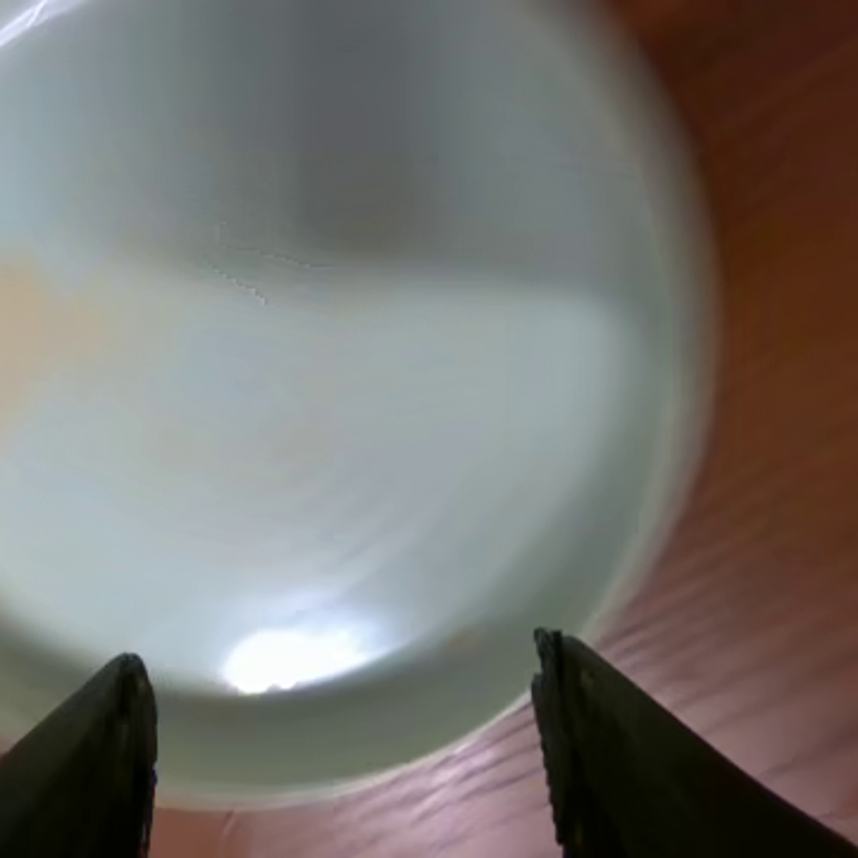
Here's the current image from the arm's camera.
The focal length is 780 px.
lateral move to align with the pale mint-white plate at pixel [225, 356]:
0.9 inches left
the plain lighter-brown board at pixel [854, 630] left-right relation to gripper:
Right
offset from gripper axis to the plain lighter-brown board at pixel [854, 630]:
4.6 inches right / 1.6 inches down
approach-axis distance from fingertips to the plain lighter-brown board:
2.5 inches
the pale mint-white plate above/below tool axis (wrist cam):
0.5 inches up
